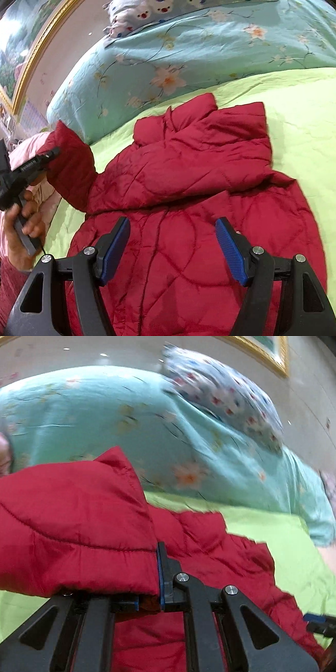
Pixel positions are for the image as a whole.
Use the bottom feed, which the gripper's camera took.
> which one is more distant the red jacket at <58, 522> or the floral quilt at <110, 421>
The floral quilt is the more distant one.
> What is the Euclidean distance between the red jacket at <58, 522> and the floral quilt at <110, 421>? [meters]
They're about 0.333 m apart.
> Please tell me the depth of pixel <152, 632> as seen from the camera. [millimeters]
177 mm from the camera.
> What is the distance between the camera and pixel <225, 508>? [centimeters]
About 51.9 cm from the camera.
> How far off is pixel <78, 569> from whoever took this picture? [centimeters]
Close to 6.0 cm.
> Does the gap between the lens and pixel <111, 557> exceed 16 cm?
no
